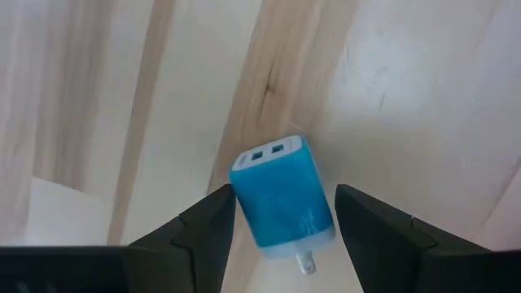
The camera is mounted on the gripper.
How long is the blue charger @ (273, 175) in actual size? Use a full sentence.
The estimate for the length of the blue charger @ (273, 175) is 5.6 cm.
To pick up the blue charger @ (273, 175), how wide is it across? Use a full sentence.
The width across the blue charger @ (273, 175) works out to 3.0 cm.
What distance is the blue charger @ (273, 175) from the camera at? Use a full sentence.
Relative to the camera, the blue charger @ (273, 175) sits at a depth of 9.6 cm.
